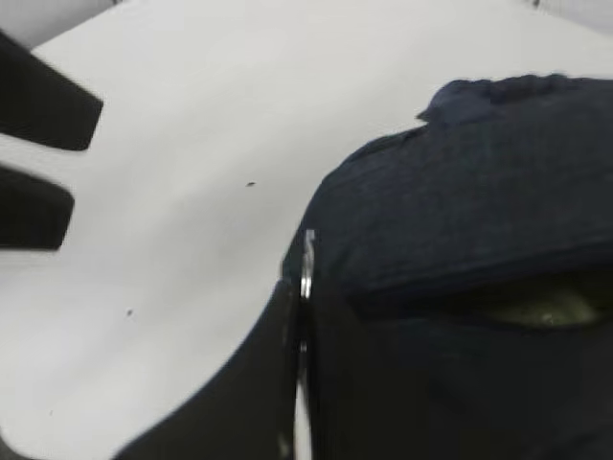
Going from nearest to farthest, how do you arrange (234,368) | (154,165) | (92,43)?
(234,368)
(154,165)
(92,43)

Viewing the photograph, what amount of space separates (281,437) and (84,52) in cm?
62.0

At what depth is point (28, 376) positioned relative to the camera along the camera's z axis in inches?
12.86

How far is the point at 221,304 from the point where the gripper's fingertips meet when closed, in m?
0.24

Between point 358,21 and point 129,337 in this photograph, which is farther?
point 358,21

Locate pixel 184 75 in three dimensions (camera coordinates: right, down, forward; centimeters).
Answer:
(-13.8, -15.2, 52.4)

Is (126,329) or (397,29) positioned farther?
(397,29)

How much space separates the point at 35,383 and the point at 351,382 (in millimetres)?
327

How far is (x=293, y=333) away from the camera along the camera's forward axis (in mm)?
93

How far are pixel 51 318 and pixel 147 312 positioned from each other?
0.07 meters

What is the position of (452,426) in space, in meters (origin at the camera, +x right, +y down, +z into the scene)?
(0.019, 0.028, 0.062)

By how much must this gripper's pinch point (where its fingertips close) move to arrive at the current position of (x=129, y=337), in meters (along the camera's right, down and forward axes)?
(-0.127, 0.064, 0.217)

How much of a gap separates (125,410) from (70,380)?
0.157 feet

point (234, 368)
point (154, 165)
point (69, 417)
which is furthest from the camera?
point (154, 165)

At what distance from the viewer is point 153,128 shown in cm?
47.4

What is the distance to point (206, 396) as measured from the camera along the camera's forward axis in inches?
2.82

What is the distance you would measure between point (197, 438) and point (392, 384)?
0.100 feet

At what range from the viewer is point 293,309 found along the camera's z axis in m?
0.10

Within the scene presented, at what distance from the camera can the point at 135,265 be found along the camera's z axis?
0.38 meters

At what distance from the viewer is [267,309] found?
0.10 m

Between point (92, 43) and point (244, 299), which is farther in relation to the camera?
point (92, 43)

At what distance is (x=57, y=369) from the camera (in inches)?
12.91

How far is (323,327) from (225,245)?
295 mm

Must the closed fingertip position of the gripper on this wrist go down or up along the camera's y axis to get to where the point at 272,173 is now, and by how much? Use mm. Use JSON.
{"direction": "up", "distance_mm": 60}

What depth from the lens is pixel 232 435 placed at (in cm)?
6.1

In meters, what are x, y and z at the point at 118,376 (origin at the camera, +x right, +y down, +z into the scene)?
(-0.129, 0.111, 0.322)

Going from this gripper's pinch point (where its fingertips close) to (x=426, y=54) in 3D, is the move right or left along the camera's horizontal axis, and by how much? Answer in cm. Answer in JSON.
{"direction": "right", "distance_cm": 12.6}
